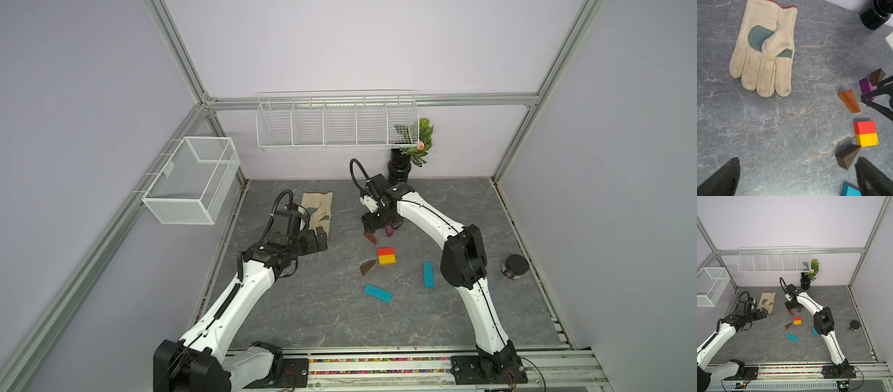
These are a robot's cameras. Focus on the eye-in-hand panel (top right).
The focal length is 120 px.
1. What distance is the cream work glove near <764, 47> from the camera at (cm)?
About 26.2 centimetres.
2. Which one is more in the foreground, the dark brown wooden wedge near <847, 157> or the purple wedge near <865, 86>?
The dark brown wooden wedge.
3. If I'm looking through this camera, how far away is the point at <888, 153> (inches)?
About 13.2 inches.
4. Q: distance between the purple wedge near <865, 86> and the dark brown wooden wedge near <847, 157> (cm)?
About 19.5 centimetres.
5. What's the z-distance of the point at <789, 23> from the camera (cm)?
About 31.1 centimetres.
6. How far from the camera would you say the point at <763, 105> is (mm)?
About 264 millimetres.
